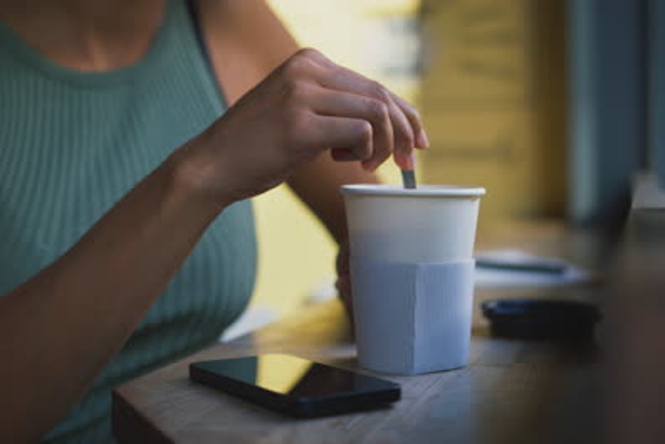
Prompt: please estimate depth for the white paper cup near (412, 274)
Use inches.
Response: 33.3 inches.

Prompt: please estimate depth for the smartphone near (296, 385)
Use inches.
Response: 30.7 inches.

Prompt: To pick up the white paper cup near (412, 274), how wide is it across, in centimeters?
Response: 7.8 centimeters.

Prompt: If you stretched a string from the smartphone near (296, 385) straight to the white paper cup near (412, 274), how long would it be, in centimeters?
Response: 11.4 centimeters.

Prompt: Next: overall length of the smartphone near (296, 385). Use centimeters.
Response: 12.7 centimeters.

